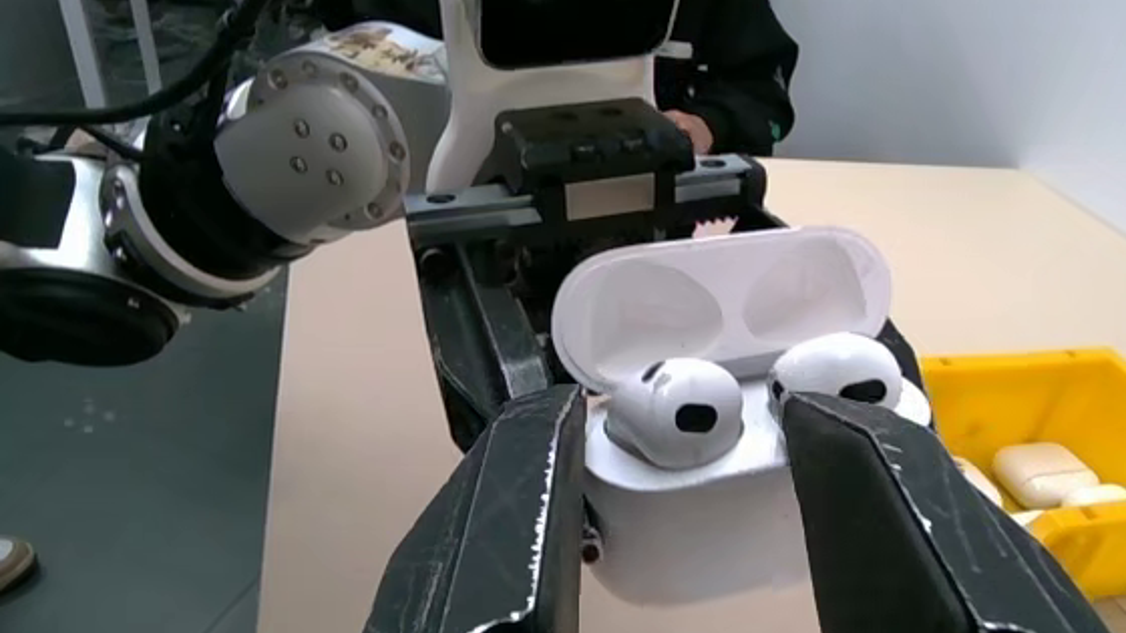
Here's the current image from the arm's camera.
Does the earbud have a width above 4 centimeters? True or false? false
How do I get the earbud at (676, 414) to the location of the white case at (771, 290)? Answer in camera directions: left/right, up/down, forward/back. right by 1.6 centimeters, up by 1.9 centimeters, forward by 2.0 centimeters
